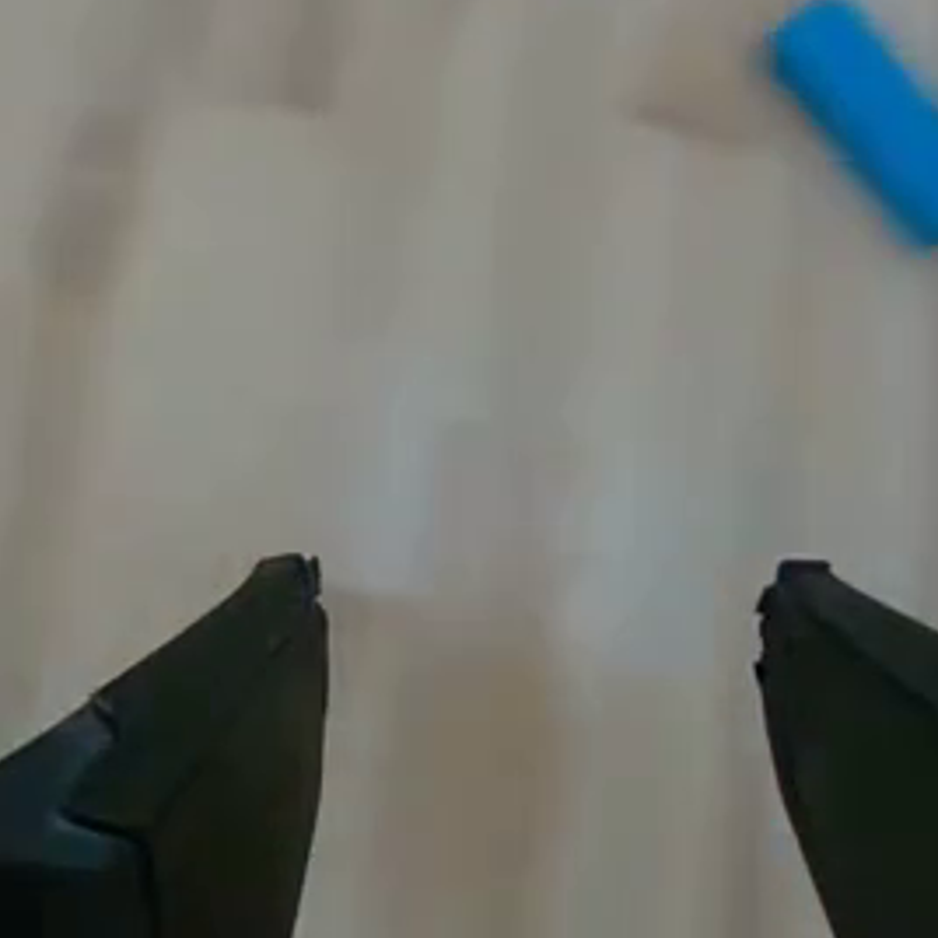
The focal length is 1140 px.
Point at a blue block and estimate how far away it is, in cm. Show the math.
Position in the image: (897, 134)
Endpoints: (844, 153), (922, 88)
Size in the image = sqrt((922 - 844)**2 + (153 - 88)**2) = 102 px
True size ~ 2.7 cm
Distance = focal length * true size / size in the image = 1140 * 2.7 / 102 = 30.2 cm
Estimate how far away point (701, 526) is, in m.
0.304
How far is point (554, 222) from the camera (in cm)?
31.8
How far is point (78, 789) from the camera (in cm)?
6.3
